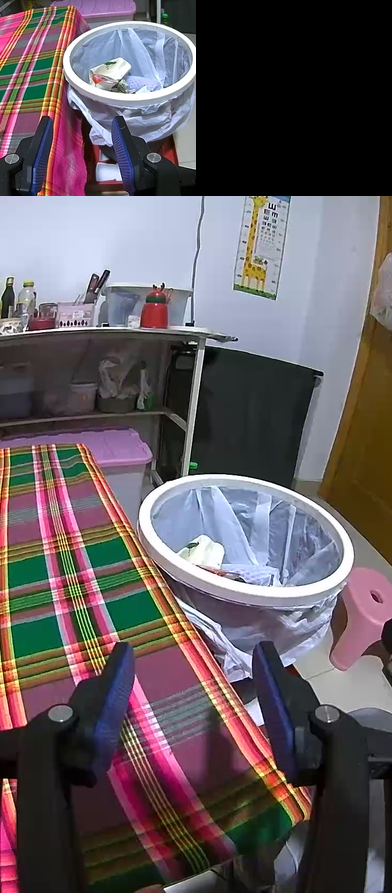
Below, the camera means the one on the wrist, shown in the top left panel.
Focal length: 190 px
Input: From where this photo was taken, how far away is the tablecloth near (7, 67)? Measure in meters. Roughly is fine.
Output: 0.35m
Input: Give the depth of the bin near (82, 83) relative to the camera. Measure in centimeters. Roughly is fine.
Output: 28cm
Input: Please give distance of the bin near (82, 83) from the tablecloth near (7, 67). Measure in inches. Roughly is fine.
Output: 7in
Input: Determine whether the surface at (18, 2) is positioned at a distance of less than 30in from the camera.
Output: No
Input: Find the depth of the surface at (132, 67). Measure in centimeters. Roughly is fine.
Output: 45cm
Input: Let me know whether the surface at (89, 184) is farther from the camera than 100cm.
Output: No
